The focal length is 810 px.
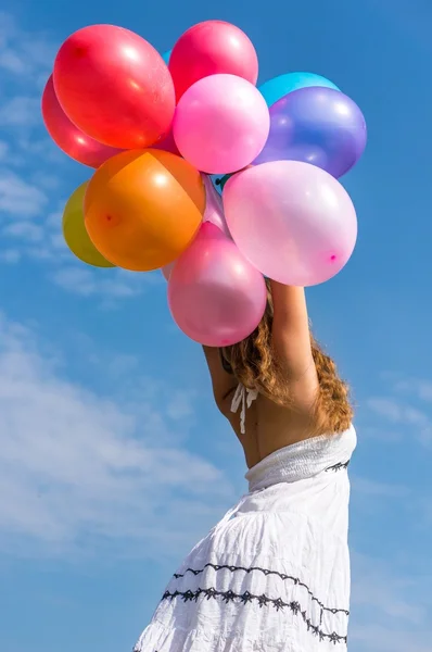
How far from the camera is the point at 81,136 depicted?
8.99ft

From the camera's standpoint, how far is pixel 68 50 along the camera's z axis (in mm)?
2338

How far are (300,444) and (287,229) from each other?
677 mm

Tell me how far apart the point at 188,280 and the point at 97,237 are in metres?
0.30

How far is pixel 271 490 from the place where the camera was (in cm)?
249

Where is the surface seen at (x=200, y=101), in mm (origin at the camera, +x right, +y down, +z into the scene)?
(-47, -675, 2445)

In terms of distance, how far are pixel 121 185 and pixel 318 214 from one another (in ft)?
1.87

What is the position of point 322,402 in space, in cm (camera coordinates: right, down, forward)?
(34, 24, 259)

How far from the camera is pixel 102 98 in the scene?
2322 millimetres

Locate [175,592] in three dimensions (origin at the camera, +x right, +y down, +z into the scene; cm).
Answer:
(-12, 78, 237)

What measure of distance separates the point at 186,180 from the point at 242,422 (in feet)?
2.69

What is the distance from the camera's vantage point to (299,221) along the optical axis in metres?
2.33

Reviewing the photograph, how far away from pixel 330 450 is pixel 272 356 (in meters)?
0.35

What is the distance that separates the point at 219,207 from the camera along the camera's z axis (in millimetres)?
2697

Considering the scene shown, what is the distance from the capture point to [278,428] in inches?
102

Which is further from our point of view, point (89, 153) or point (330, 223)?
point (89, 153)

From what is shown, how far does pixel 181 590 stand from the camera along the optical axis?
2350 millimetres

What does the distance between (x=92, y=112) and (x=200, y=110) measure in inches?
12.6

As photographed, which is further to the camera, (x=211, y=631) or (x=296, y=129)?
(x=296, y=129)

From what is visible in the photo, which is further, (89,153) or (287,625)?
(89,153)

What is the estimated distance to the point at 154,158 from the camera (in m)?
2.38
